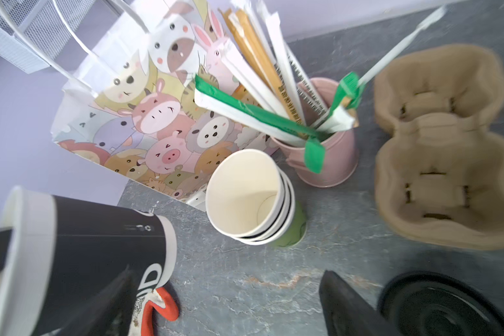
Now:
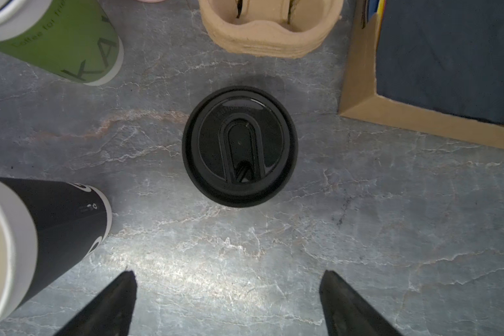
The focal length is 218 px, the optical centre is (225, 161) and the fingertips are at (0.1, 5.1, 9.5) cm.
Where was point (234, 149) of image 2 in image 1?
out of view
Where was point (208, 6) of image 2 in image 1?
[388, 210]
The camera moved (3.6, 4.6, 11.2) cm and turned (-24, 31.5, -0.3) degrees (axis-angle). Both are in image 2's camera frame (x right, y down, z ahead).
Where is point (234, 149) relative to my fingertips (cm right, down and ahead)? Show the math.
In image 1: out of view, so can't triangulate
Estimated depth ≈ 15.9 cm
Right of the camera = (x - centre x) * depth / focal length = (234 - 225) * 15.9 / 218 = 0.7 cm
Down from the camera = (y - centre y) * depth / focal length = (149 - 161) * 15.9 / 218 = -0.9 cm
Offset = (right, down, depth) - fingertips = (0.7, -0.9, 15.9) - (0.1, 5.1, 9.5) = (0.6, -6.0, 6.4) cm
Between the fingers? no
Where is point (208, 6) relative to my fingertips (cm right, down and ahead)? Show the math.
In image 1: (388, 210)
Lens distortion: small, but non-square pixels can throw off triangulation
Estimated depth ≈ 15.6 cm
Right of the camera ≈ -1.2 cm
Down from the camera ≈ -10.4 cm
Offset = (right, down, depth) - fingertips = (-1.2, -10.4, 15.6) - (0.1, 5.1, 9.5) = (-1.3, -15.5, 6.1) cm
Between the fingers? no
